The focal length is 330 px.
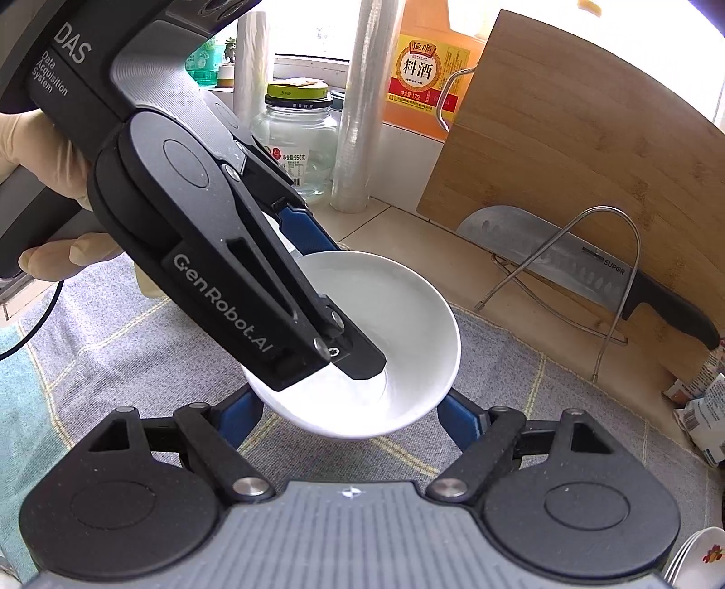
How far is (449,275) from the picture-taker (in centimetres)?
34.6

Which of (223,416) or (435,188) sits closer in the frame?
(223,416)

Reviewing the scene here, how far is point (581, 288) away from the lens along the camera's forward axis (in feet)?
0.83

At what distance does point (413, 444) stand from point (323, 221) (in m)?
0.27

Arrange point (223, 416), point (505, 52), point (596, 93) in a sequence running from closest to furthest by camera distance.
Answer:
point (223, 416) → point (596, 93) → point (505, 52)

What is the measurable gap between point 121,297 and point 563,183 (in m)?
0.41

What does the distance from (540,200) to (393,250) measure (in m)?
0.17

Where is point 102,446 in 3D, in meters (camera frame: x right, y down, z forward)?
(-0.063, 0.035, 0.063)

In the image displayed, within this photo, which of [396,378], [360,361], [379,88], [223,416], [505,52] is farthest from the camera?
[379,88]

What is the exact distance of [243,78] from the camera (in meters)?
0.35

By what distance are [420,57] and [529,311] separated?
31.5cm

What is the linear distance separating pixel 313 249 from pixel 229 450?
125 millimetres

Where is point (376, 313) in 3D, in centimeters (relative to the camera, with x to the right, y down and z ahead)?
(1.4, 0.2, 18.2)

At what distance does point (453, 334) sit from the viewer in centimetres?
14.9

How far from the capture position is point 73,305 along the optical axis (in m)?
0.24

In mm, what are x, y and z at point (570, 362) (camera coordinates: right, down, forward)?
(217, 52, 280)

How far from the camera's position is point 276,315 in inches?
3.24

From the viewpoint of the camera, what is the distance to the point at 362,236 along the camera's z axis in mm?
375

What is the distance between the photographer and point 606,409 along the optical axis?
0.800ft

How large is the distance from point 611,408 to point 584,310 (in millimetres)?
137

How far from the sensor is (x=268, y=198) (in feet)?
0.55

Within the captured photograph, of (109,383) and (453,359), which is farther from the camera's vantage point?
(109,383)

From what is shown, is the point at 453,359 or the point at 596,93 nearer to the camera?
the point at 453,359
